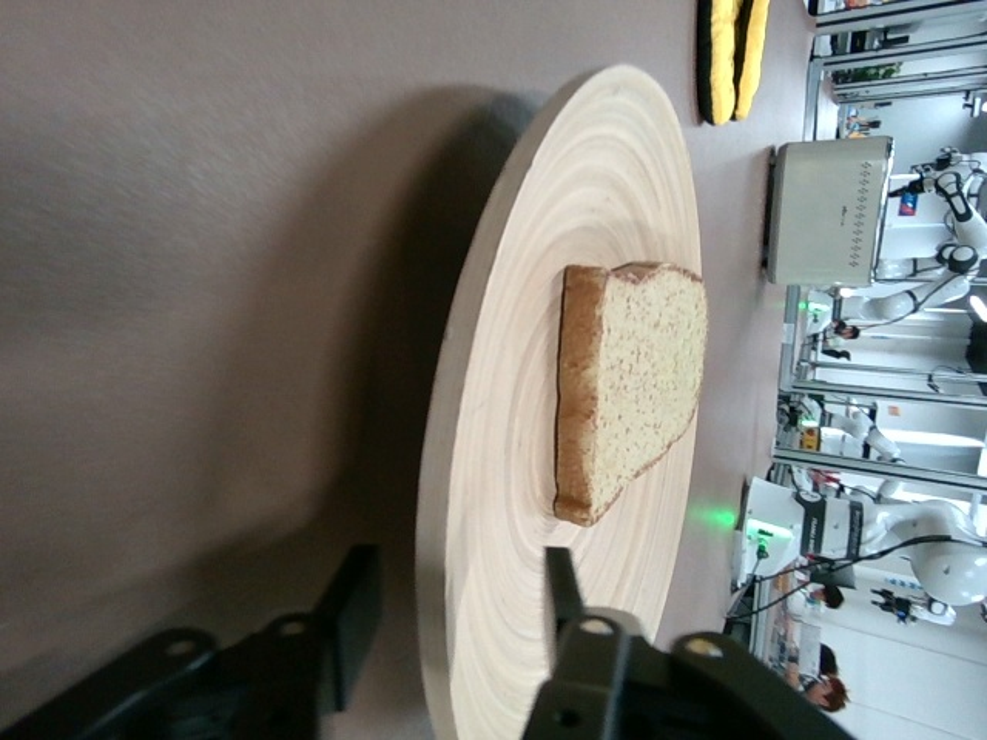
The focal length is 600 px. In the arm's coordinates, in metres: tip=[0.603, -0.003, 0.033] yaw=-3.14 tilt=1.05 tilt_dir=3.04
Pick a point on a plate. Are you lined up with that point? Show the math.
Plate: pixel (617, 185)
Spot straight below the gripper: (460, 602)
Offset right in the image ≈ 0.144 m
Offset up in the image ≈ 0.126 m
Image right, in the arm's axes = (cos(yaw), sin(yaw)) = (cos(-3.14), sin(-3.14)) = (-1.000, -0.002)
Image up, in the arm's axes = (-sin(yaw), cos(yaw)) = (0.002, -1.000)
Move = offset right × image right + offset up × image up = 0.144 × (-1.000, -0.002) + 0.126 × (0.002, -1.000) = (-0.144, -0.126) m
Target = tip + move = (0.603, -0.003) + (-0.144, -0.126) = (0.459, -0.129) m
Distance to move = √((-0.144)² + (-0.126)²) = 0.191 m
Lined up (within 0.02 m)? 0.191 ≥ 0.02, so no
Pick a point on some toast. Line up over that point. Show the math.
Toast: pixel (640, 387)
Spot straight below the gripper: (460, 602)
Offset right in the image ≈ 0.168 m
Offset up in the image ≈ 0.030 m
Image right, in the arm's axes = (cos(yaw), sin(yaw)) = (cos(-3.14), sin(-3.14)) = (-1.000, -0.002)
Image up, in the arm's axes = (-sin(yaw), cos(yaw)) = (0.002, -1.000)
Move = offset right × image right + offset up × image up = 0.168 × (-1.000, -0.002) + 0.030 × (0.002, -1.000) = (-0.168, -0.030) m
Target = tip + move = (0.603, -0.003) + (-0.168, -0.030) = (0.435, -0.033) m
Distance to move = √((-0.168)² + (-0.030)²) = 0.171 m
Lined up to begin with (within 0.02 m)? 0.171 ≥ 0.02, so no
